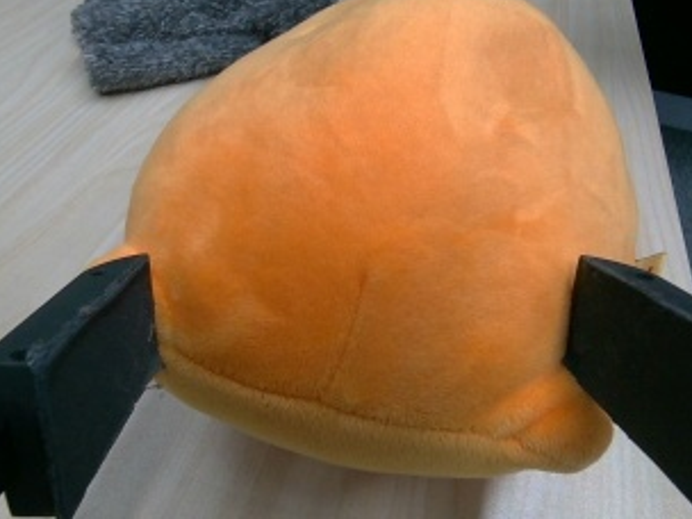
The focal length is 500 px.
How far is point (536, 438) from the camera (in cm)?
8.3
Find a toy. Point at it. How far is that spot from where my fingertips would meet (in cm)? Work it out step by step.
Where the fingertips would meet: at (358, 278), depth ≈ 11.4 cm
Toy: at (379, 221), depth ≈ 8.1 cm
Forward = object depth - fingertip depth = 8.1 - 11.4 = -3.3 cm
Right of the fingertips ≈ 0.1 cm
Down from the fingertips ≈ -1.1 cm
Distance = √(forward² + right² + down²) = √((-3.3)² + 0.1² + (-1.1)²) = 3.5 cm
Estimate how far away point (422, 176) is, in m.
0.081
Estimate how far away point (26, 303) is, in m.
0.188
